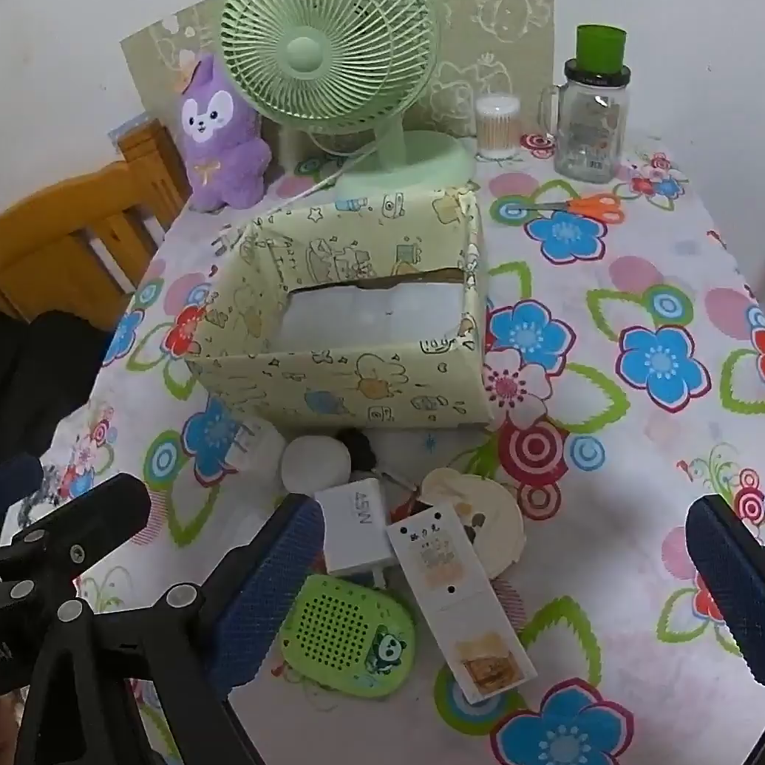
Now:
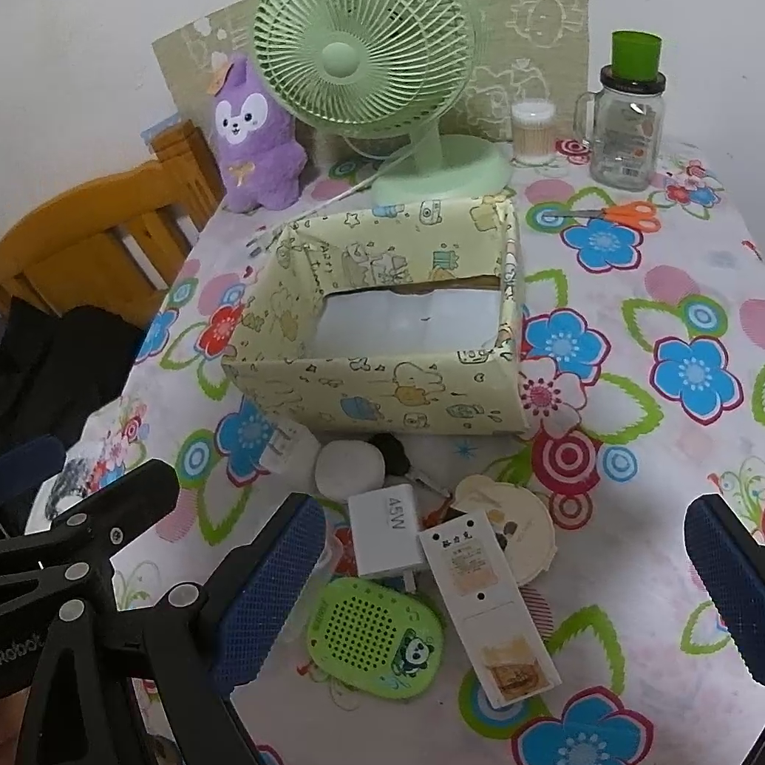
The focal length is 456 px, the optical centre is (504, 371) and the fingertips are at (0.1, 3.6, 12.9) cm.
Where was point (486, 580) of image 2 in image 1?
[455, 573]
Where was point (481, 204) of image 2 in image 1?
[444, 196]
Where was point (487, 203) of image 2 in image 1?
[450, 195]
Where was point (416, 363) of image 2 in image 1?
[378, 354]
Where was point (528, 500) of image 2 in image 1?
[495, 492]
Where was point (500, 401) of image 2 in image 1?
[464, 392]
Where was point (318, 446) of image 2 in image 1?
[284, 443]
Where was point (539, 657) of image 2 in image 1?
[513, 650]
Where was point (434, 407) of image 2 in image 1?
[398, 399]
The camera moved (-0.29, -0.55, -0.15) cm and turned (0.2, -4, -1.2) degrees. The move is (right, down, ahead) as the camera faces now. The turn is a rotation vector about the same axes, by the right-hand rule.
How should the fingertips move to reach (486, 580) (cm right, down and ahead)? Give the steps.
In image 1: (455, 573)
Lens distortion: too large to triangulate
Estimated depth: about 24.7 cm
Right of the camera: about -1.1 cm
Down from the camera: about 12.3 cm
Offset = (right, down, depth) - fingertips = (-1.1, 12.3, 24.7) - (0.1, 3.6, 12.9) = (-1.2, 8.7, 11.8) cm
Is that point where the fingertips would close? no
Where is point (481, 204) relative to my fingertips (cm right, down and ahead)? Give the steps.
In image 1: (444, 196)
Lens distortion: small
With the camera's turn undone = (444, 196) rotated by (-0.2, 4, 1.2) degrees = (480, 198)
Parallax in y = 198 - 204 = -6 px, too small to triangulate
Estimated depth: about 33.4 cm
Right of the camera: about -1.8 cm
Down from the camera: about -12.8 cm
Offset = (right, down, depth) - fingertips = (-1.8, -12.8, 33.4) - (0.1, 3.6, 12.9) = (-1.9, -16.4, 20.5) cm
Is that point where the fingertips would close? no
